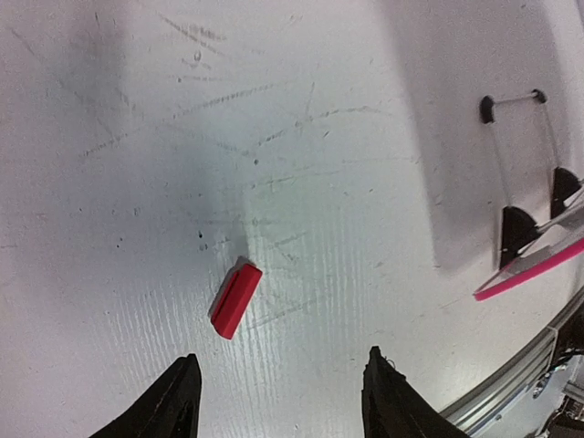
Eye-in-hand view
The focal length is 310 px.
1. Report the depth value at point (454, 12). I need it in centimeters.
20.7 centimeters
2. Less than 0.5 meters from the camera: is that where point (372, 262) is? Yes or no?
yes
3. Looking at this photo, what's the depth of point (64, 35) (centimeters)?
11.6 centimeters
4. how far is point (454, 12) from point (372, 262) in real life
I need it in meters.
0.230 meters
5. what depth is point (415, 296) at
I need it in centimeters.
21.8 centimeters
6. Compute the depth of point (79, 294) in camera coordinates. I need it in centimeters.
13.6 centimeters
